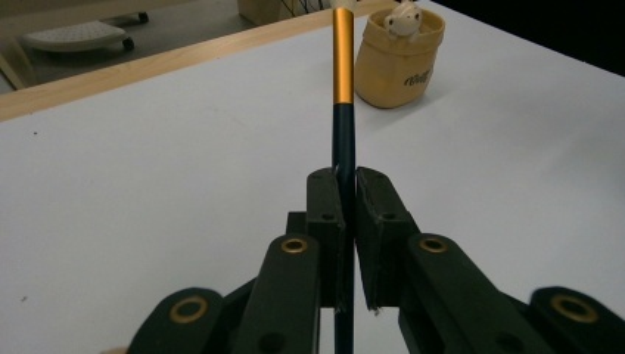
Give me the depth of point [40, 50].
1578 mm
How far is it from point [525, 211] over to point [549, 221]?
17 mm
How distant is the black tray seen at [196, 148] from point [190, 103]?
can't see any black tray
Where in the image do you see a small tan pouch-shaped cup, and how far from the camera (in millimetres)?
[398, 58], 296 mm
